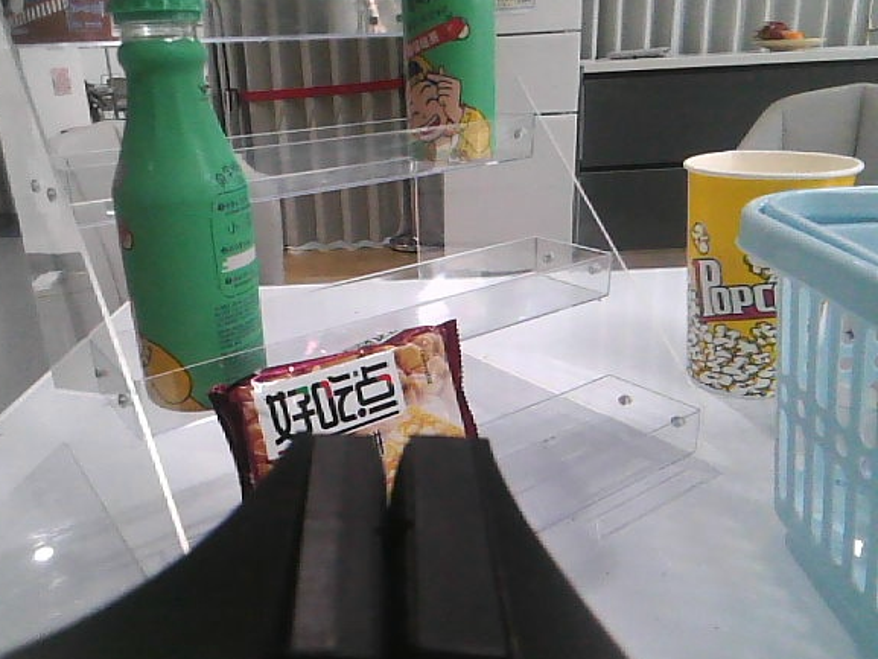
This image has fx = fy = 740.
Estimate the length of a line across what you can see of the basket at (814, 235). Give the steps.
Real size ≈ 20.2 cm
Opposite edges: (808, 191), (808, 574)
Size in the image = 574 − 191 = 383 px
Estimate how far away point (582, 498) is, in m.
0.472
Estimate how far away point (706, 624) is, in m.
0.365
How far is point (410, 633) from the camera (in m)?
0.070
